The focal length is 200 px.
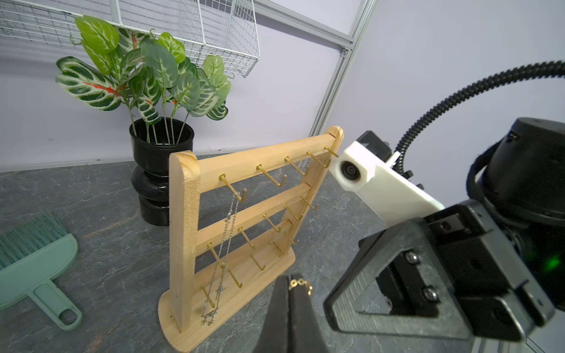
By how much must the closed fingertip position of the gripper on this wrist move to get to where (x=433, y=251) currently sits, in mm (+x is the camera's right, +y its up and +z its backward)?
(93, 5, -29)

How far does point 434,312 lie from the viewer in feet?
0.362

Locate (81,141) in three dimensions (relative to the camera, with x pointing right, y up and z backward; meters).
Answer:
(-0.462, 0.070, -0.449)

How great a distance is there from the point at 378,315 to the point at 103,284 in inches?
15.42

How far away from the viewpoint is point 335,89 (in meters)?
0.797

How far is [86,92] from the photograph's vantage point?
234 mm

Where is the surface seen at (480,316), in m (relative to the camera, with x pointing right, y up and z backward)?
(0.105, -0.072, -0.106)

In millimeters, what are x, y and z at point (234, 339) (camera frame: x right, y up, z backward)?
(-77, -237, -304)

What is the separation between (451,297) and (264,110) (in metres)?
0.664

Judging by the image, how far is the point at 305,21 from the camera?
1.851ft

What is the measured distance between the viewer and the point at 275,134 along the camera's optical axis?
2.584 ft

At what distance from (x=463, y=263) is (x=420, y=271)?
24 mm

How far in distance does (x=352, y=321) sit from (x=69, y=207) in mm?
512

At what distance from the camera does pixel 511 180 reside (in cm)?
12.9

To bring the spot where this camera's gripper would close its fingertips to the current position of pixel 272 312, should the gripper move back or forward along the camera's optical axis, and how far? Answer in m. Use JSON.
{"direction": "back", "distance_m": 0.024}

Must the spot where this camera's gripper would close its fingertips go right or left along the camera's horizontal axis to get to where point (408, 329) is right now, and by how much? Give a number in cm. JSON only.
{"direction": "right", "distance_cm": 6.6}

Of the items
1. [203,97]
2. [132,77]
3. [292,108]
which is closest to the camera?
[132,77]

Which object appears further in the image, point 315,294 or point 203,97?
point 315,294

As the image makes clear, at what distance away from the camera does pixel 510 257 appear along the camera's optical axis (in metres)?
0.110

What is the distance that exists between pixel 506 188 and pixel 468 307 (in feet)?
0.259

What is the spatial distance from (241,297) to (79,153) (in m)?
0.482

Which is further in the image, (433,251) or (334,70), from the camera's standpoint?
(334,70)

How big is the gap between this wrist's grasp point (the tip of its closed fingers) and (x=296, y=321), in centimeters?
2.9

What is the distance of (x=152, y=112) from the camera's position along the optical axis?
0.908 feet

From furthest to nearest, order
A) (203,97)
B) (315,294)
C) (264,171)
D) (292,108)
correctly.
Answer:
(292,108) → (315,294) → (203,97) → (264,171)

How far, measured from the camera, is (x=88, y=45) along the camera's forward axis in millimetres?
227

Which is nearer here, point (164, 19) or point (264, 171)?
point (264, 171)
